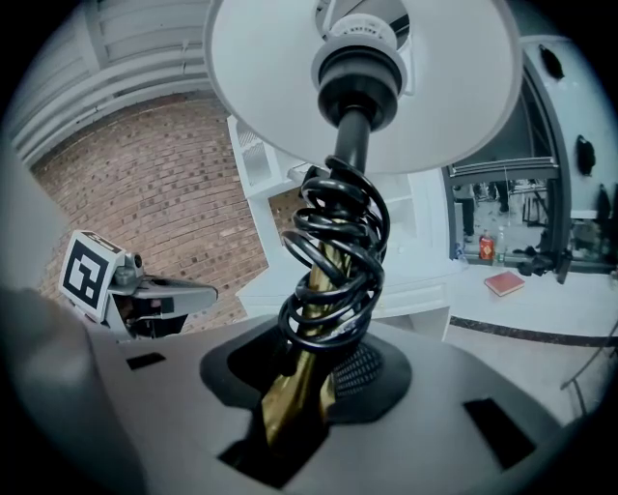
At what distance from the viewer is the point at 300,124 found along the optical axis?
0.120 meters

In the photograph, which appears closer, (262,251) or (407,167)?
(407,167)

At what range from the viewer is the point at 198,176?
91.6cm

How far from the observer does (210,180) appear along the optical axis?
0.968 meters

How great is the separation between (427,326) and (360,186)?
1.068 meters

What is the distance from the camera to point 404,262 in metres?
0.556

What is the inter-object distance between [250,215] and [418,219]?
1.190 metres

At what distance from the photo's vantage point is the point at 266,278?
81.8cm

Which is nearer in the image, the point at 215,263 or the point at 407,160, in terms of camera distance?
the point at 407,160

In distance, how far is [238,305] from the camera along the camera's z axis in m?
1.118

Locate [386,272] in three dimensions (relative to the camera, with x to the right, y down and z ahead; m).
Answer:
(0.307, 0.107, 0.535)

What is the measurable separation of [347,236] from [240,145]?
1101 mm

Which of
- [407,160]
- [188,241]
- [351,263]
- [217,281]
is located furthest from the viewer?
[217,281]

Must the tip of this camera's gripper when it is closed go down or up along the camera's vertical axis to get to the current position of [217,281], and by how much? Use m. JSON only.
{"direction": "down", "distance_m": 0.237}

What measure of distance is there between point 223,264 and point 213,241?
19.7cm

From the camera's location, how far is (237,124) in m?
0.776

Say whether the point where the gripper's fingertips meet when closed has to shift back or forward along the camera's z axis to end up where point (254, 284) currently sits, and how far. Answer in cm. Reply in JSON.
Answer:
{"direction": "forward", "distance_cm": 67.0}

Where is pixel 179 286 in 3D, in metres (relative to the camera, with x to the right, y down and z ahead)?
(-0.154, 0.049, 0.136)

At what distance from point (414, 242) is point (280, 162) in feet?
2.894

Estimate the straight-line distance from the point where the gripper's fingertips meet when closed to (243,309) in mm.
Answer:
1283

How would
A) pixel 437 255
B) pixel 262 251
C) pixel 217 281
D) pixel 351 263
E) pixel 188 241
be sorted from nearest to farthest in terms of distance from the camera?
pixel 351 263
pixel 437 255
pixel 188 241
pixel 217 281
pixel 262 251

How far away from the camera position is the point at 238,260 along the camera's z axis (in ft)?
3.674

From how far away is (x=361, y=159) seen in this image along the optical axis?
0.081 meters

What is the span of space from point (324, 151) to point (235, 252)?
116.2 cm

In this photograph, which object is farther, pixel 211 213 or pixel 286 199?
pixel 286 199

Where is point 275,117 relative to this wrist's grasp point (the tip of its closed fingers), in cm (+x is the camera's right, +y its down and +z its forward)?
(-2.6, -18.0, 1.0)

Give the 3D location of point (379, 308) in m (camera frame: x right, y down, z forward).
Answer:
(0.273, 0.246, 0.506)
